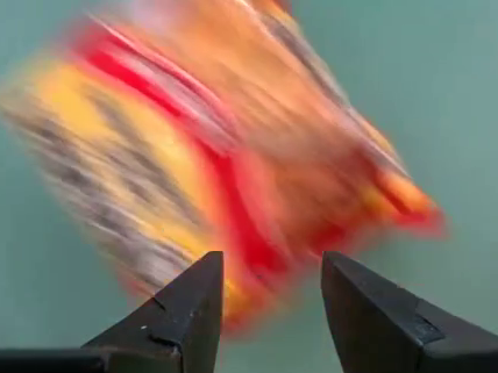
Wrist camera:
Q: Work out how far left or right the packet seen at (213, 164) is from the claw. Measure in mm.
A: Left by 23 millimetres.
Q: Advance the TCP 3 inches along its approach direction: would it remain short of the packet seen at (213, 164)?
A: No.
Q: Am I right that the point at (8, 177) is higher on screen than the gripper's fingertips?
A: Yes.
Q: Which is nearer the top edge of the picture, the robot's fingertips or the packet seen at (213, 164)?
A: The packet seen at (213, 164).
